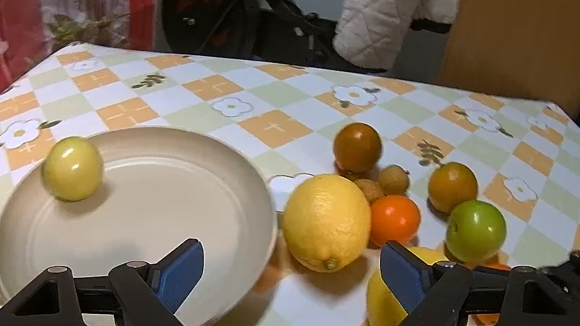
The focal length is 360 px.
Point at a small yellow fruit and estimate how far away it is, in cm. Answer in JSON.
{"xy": [71, 170], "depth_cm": 22.1}
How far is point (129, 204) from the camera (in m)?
0.25
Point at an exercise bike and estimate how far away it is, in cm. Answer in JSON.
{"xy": [211, 2], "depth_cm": 117.5}
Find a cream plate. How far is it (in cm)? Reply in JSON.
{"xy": [171, 185], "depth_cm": 26.6}
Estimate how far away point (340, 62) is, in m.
1.01
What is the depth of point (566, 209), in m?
0.30
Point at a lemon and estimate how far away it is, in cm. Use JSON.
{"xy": [327, 216], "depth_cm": 20.7}
